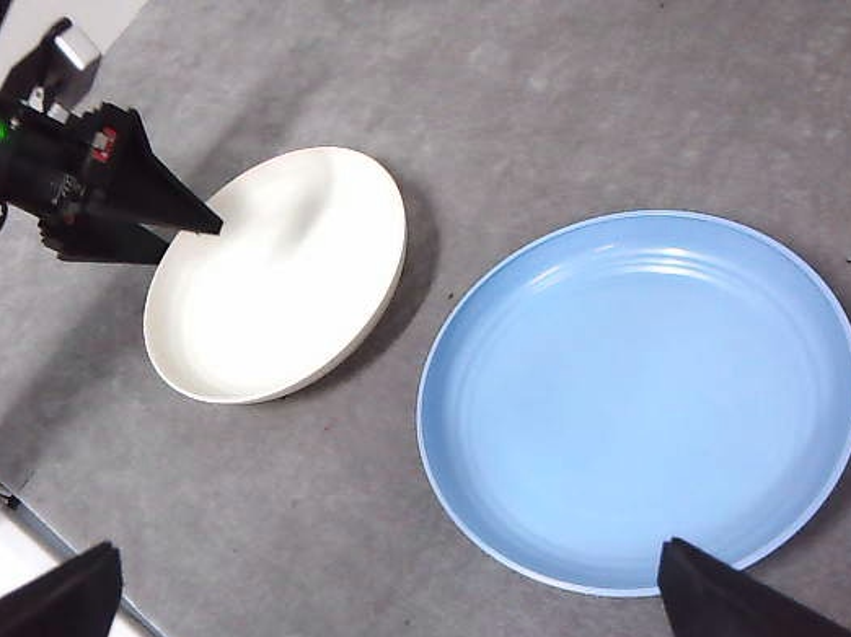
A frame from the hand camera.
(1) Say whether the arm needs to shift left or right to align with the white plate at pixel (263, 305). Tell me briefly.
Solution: Hmm, left.
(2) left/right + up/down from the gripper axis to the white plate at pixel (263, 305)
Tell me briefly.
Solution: Shift 8.6 cm left and 5.6 cm down.
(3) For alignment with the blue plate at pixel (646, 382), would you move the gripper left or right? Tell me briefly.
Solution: Looks like right.
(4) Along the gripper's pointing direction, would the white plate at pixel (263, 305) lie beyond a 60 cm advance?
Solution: no
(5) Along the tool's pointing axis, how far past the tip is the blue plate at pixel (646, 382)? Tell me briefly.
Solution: Looks like 23.3 cm.
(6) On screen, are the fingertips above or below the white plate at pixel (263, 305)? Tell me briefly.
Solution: The fingertips appear below the white plate at pixel (263, 305) in the image.
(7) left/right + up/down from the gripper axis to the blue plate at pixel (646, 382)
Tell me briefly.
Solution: Move 12.5 cm right and 5.5 cm down.
